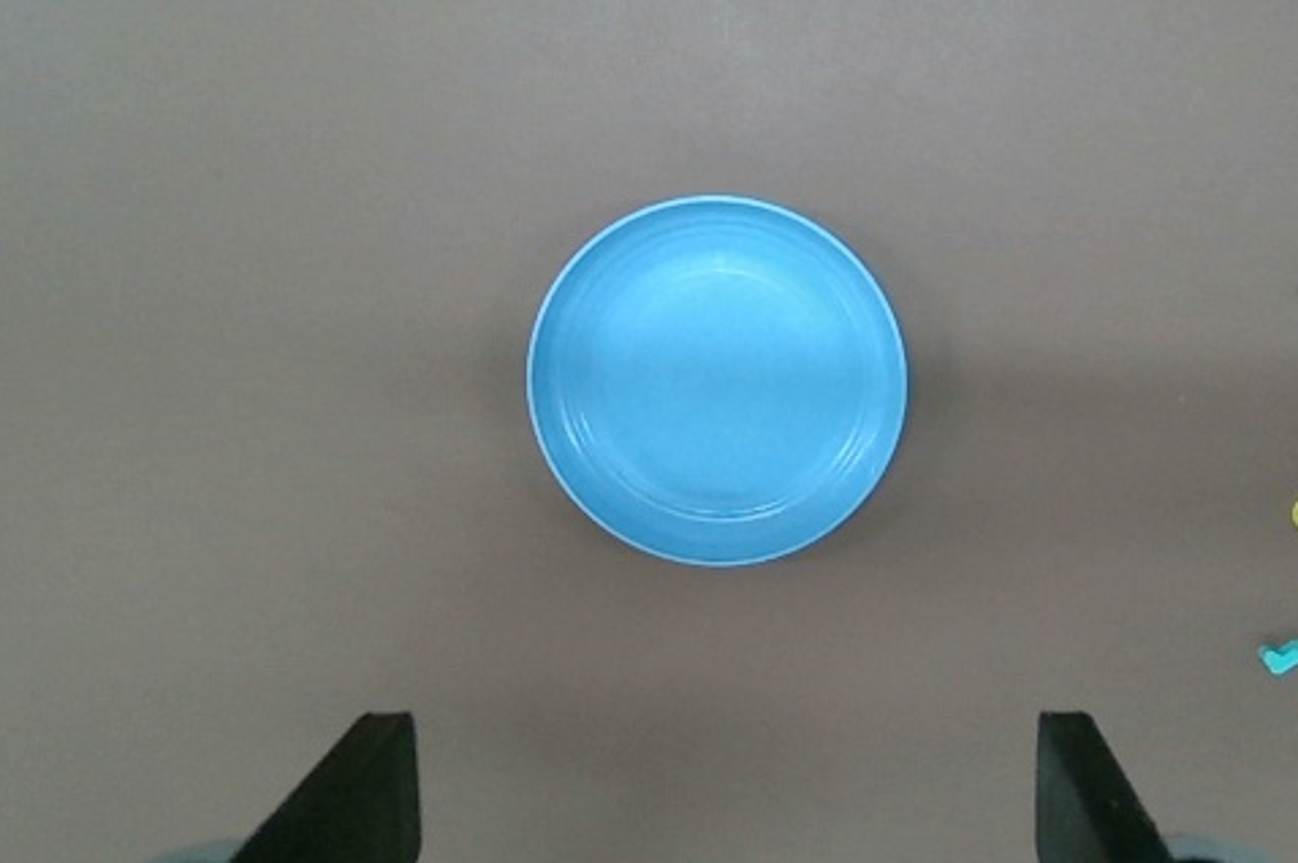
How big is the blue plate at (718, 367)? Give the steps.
Actual size ≈ 19.6 cm
Edge pixels: (585, 248), (848, 511)
Size in the image = √((848 - 585)² + (511 - 248)²) = 372 px
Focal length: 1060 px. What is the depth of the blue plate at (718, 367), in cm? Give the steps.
Depth = focal length · actual size / size in the image = 1060 · 19.6 / 372 = 55.8 cm
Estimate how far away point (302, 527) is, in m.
0.586
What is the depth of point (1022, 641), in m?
0.603
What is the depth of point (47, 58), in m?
0.542
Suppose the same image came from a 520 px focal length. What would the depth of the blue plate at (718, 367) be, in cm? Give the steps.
Depth = focal length · actual size / size in the image = 520 · 19.6 / 372 = 27.4 cm
